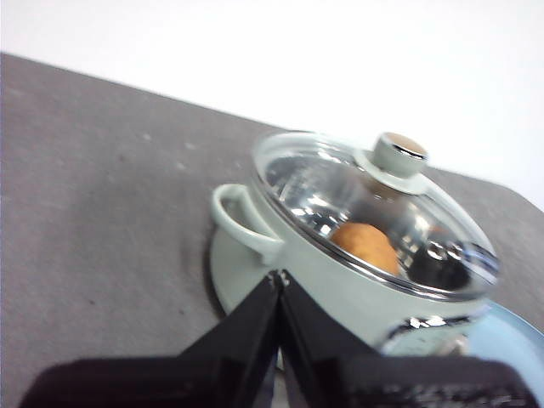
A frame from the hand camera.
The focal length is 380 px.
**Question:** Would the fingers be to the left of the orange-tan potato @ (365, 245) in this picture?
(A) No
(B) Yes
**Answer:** (B)

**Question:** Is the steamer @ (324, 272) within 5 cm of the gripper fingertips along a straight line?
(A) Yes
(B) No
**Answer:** (B)

